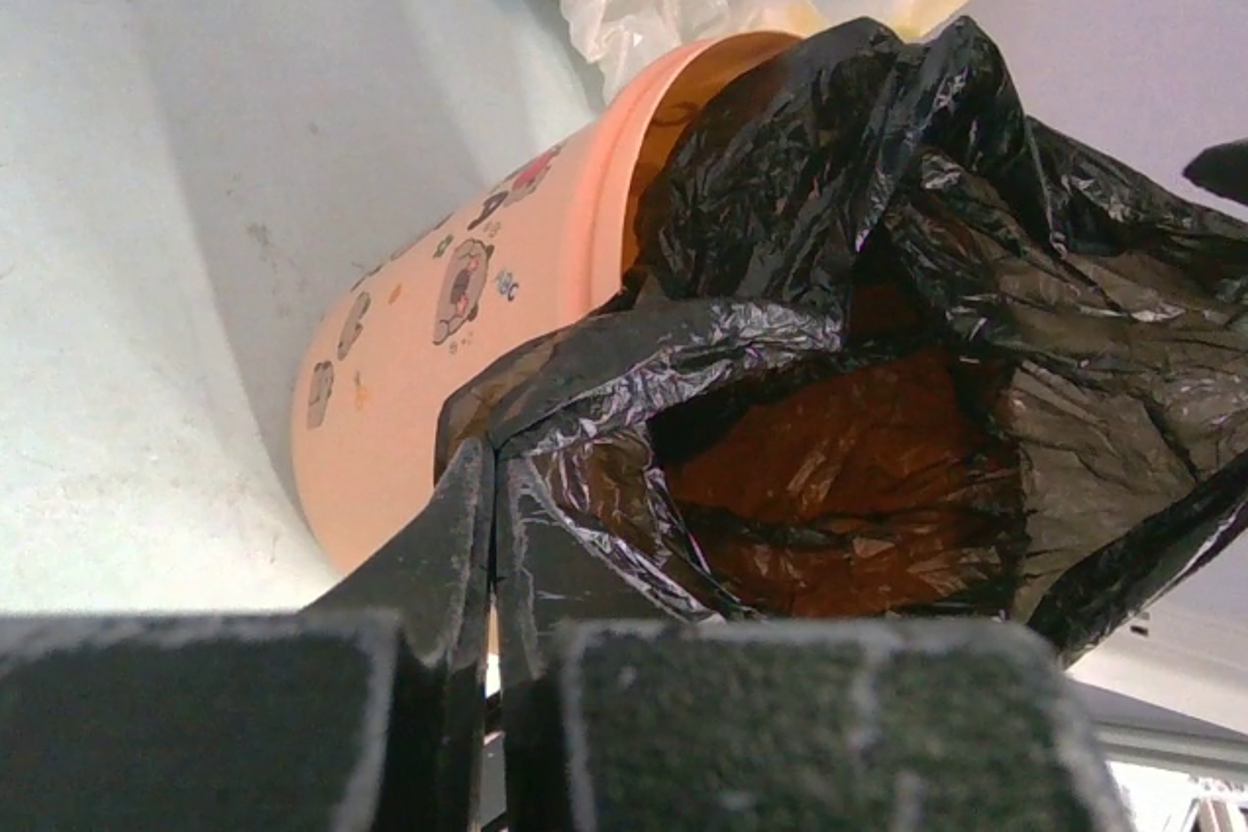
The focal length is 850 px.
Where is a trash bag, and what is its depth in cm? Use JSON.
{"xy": [938, 391], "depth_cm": 29.6}
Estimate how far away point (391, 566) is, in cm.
9.0
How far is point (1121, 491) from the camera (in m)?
0.260
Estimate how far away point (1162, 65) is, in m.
0.643
